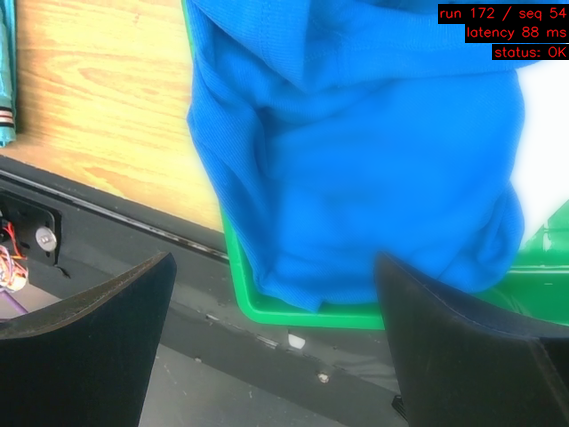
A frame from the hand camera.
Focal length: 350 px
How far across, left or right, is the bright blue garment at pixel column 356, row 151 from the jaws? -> It's 5.0 centimeters to the right.
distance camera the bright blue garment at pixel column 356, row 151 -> Looks like 21.7 centimeters.
